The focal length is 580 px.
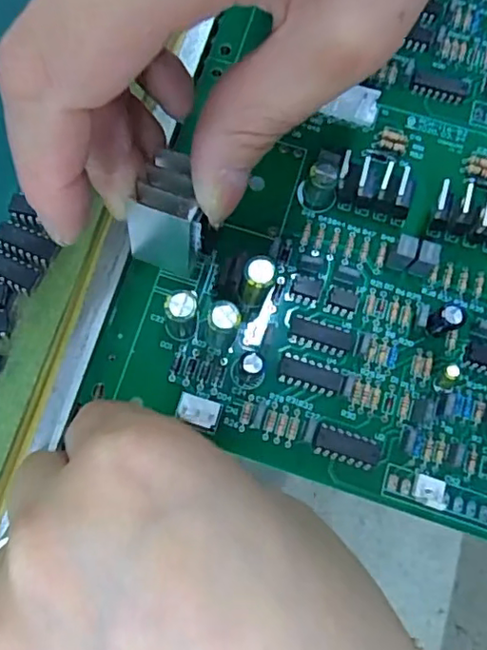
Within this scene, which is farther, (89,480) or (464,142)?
(464,142)

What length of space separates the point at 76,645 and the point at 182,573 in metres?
0.020

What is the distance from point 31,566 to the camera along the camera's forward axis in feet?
0.313

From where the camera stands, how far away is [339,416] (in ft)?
0.600

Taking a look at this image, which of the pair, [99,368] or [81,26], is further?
[99,368]

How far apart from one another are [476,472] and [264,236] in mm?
96

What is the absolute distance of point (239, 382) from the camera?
182 mm

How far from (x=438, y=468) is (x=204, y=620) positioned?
0.114 meters

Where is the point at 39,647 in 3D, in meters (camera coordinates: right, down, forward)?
(-0.033, 0.052, 0.091)

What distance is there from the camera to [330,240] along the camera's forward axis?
0.197m

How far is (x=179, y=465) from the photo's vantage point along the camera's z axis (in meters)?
0.102

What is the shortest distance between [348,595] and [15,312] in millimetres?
119

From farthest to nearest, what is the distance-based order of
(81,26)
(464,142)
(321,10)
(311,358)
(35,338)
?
(464,142) → (311,358) → (35,338) → (321,10) → (81,26)

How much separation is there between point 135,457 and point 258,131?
81mm

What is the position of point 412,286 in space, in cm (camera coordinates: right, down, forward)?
(5.4, -1.2, 19.6)

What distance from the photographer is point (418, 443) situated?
0.602 feet

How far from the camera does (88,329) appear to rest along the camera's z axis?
6.91 inches

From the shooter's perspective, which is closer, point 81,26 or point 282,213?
point 81,26

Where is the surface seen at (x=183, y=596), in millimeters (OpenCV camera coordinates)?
(-9, 41, 89)

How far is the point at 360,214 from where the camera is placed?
0.657 ft

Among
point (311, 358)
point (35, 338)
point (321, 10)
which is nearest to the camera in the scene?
point (321, 10)

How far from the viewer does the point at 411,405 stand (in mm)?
186

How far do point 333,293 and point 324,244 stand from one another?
0.018 meters
